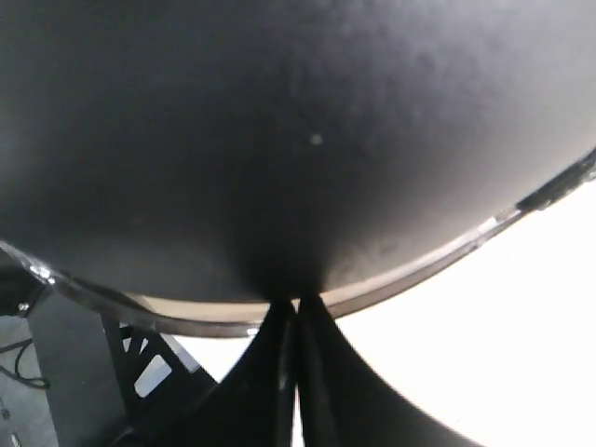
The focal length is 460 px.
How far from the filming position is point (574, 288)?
0.318 m

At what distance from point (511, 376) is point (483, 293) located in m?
0.058

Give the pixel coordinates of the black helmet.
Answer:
(298, 120)

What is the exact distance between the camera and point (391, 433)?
0.201ft

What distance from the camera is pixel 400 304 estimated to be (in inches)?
14.17

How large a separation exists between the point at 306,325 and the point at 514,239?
28.5 cm

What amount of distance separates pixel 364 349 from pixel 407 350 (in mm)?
34

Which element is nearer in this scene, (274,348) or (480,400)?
(274,348)

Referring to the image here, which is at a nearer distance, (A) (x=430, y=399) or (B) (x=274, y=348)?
(B) (x=274, y=348)

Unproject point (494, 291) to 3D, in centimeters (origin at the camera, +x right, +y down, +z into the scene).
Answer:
(14.4, 6.3, 33.6)

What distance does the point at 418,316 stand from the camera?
1.161 ft

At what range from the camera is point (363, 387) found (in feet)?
0.246

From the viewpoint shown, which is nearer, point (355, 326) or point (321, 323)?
point (321, 323)

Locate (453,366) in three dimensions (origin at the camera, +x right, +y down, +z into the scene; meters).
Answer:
(0.115, 0.119, 0.340)

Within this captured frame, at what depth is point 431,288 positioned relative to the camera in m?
0.353

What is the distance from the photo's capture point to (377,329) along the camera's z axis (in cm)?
36.4

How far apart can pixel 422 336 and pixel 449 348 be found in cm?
2.0

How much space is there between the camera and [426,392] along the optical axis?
13.59 inches
